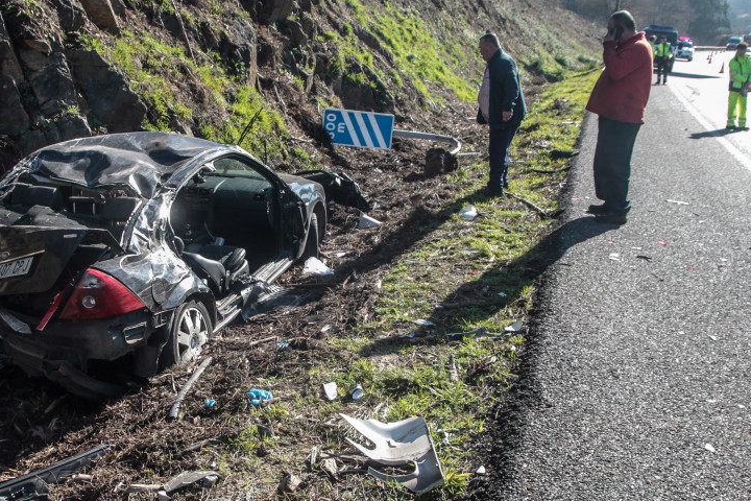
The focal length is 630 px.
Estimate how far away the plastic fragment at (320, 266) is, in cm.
632.8
